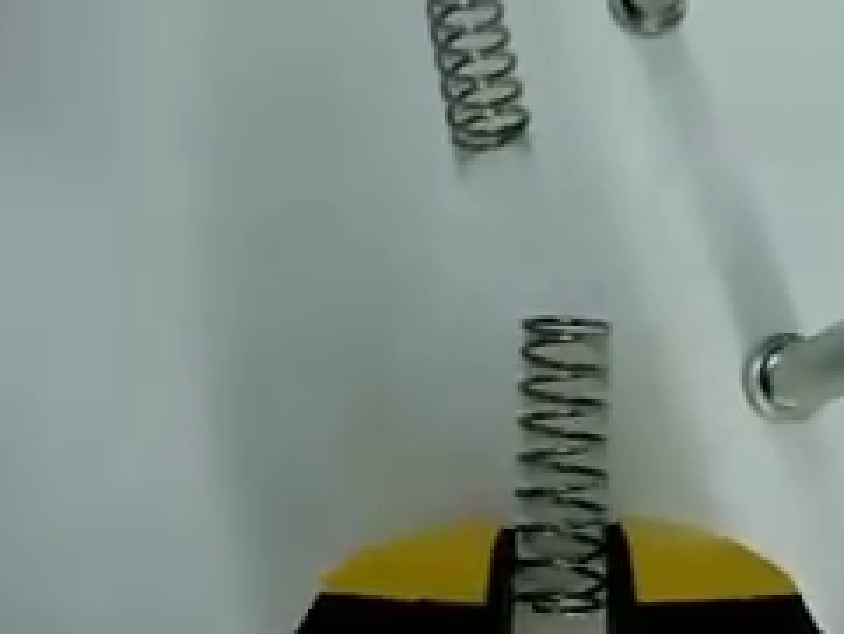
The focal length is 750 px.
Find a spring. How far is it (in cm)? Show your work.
Location: (565, 408)
Endpoints: (520, 465), (607, 465)
Span in pixels = 607 - 520 = 87 px
Physical span ≈ 1.6 cm
Distance from the camera = focal length · physical span / span in pixels = 750 · 1.6 / 87 = 13.8 cm
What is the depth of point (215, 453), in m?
0.126
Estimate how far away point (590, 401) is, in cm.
13.0
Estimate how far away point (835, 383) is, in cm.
10.0
